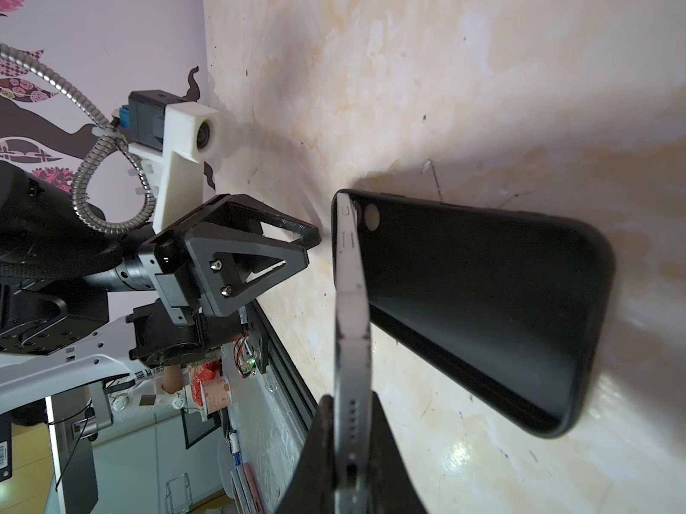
So how far away from us is the spot at pixel 657,37 in this picture (inches)? A rough figure will do. 3
Between the spot at pixel 675,240 and the spot at pixel 93,213, what's the distance (inches)? A rough figure will do. 12
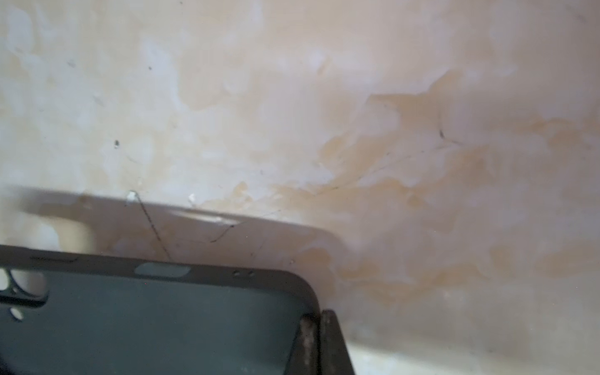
So how far away from us is the spot at pixel 71,262 in this picture (inches)? A rough figure will do. 4
Between the spot at pixel 444,262 and the spot at pixel 135,218, what's the distance (inches)? A rough figure will do. 5
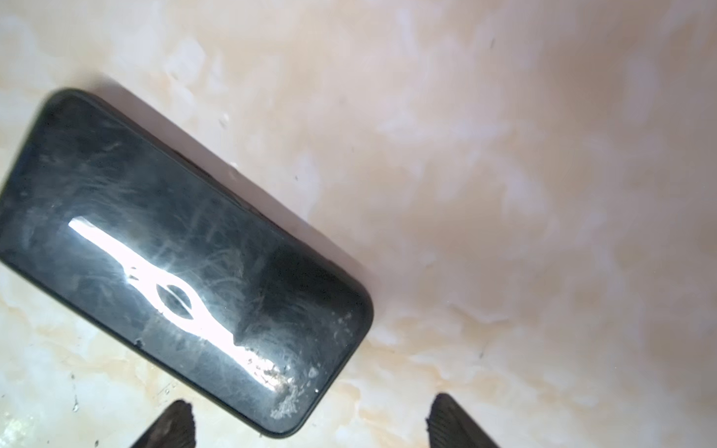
So how far away from us is the spot at pixel 218,165 in this picture (inches)? A rough figure will do. 5
Between the spot at pixel 254,107 and the spot at pixel 218,165, what's the distance (inches)? A rough figure will do. 1
